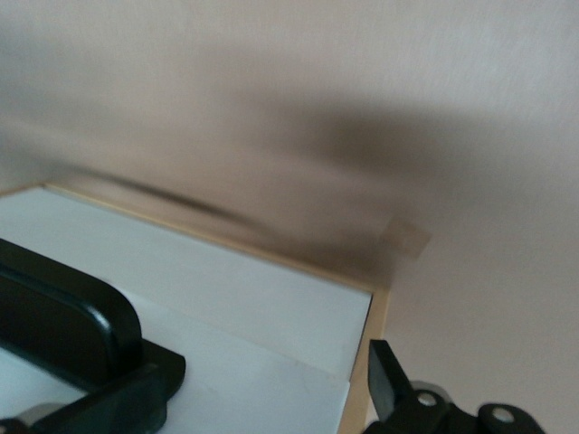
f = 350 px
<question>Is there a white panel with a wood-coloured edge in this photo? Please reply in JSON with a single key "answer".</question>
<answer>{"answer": "yes"}</answer>
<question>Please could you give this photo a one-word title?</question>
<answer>Gripper</answer>
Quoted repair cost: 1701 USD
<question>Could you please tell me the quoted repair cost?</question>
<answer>The quoted repair cost is 1701 USD.</answer>
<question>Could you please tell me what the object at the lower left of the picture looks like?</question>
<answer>It is a smooth black part with rounded corners, likely part of the gripper.</answer>
<question>What's the depth of the point @ (72, 325) in this frame? In m, please. Digits only.</question>
<answer>0.13</answer>
